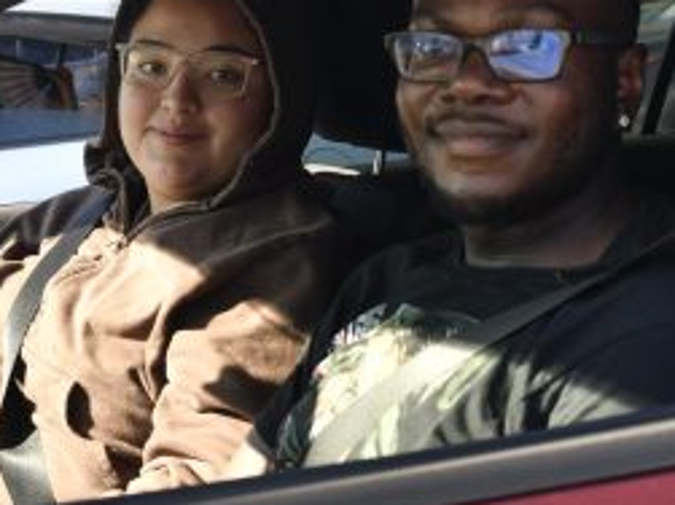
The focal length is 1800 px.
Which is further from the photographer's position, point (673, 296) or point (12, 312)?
point (12, 312)

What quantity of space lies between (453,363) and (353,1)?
3.13ft

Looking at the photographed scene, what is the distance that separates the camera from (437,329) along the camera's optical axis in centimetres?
218

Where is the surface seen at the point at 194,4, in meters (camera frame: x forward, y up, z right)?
(2.59, 0.36, -0.21)

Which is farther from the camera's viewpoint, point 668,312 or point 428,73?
point 428,73

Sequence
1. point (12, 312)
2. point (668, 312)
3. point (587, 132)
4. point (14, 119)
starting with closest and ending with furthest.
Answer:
point (668, 312)
point (587, 132)
point (12, 312)
point (14, 119)

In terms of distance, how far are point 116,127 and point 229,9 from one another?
0.36 m

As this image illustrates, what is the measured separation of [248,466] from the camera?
82.1 inches

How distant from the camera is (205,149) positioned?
102 inches

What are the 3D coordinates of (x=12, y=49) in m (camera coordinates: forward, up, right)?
(4.76, 0.54, -0.87)

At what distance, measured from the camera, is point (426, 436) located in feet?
6.21

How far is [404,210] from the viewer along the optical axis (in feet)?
9.10

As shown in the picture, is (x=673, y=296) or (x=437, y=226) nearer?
(x=673, y=296)

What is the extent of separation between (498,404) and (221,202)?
30.2 inches

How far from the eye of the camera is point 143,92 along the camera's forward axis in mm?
2643

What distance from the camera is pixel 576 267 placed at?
7.22ft

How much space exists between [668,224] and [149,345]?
0.70 m

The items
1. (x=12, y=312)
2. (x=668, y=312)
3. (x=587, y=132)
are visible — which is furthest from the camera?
(x=12, y=312)

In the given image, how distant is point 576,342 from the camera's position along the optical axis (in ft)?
6.33

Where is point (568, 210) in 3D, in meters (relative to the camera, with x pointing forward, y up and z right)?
(2.26, 0.05, 0.29)

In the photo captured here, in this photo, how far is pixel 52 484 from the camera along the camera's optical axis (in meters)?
2.40

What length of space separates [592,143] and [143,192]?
775mm

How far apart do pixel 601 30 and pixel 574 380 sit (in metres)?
0.57
